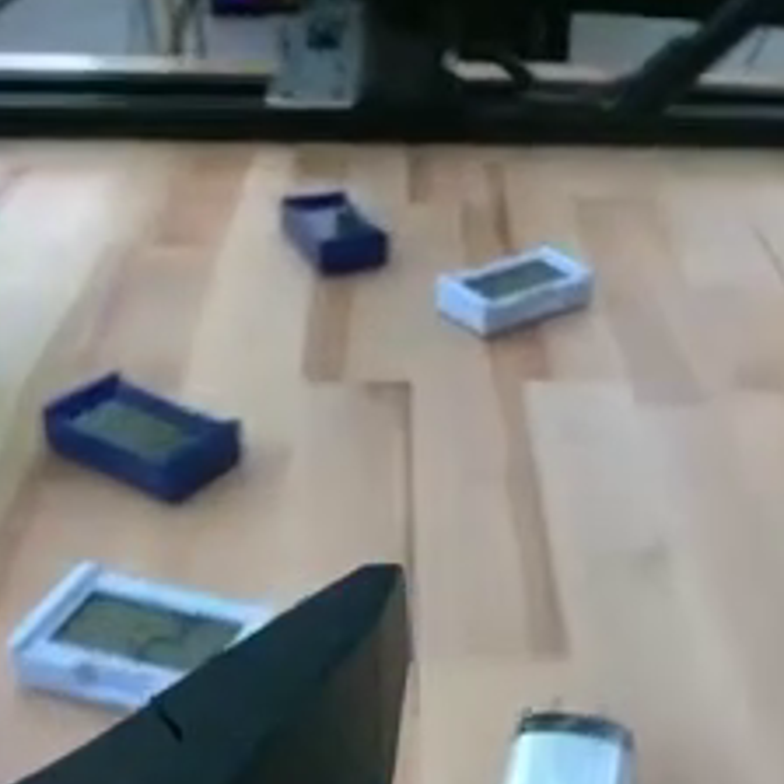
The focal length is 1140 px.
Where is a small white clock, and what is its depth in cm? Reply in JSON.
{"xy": [498, 295], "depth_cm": 48.8}
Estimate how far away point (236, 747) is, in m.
0.07
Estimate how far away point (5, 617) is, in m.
0.32
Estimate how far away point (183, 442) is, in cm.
37.9
